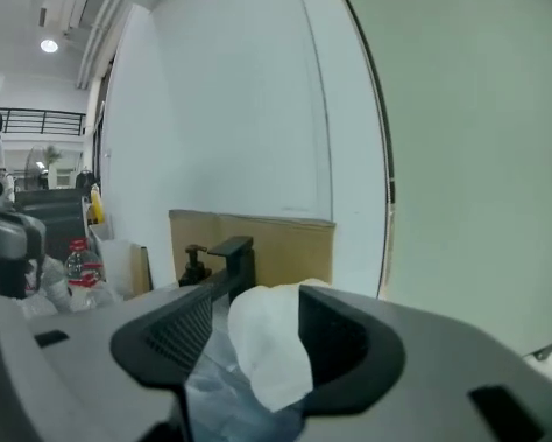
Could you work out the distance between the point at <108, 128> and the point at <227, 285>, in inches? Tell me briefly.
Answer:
The estimated distance from the point at <227, 285> to the point at <108, 128> is 81.1 inches.
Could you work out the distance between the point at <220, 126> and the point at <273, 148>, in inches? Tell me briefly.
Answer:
The estimated distance from the point at <273, 148> to the point at <220, 126> is 7.8 inches.
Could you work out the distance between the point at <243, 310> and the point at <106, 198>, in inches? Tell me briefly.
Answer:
The estimated distance from the point at <106, 198> to the point at <243, 310> is 78.9 inches.
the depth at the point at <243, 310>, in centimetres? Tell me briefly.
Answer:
In camera coordinates, the point at <243, 310> has a depth of 22.3 centimetres.
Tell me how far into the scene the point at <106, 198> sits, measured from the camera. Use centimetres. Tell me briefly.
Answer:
The camera is separated from the point at <106, 198> by 129.0 centimetres.
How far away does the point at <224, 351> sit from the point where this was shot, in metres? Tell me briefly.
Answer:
The point at <224, 351> has a depth from the camera of 0.311 metres.
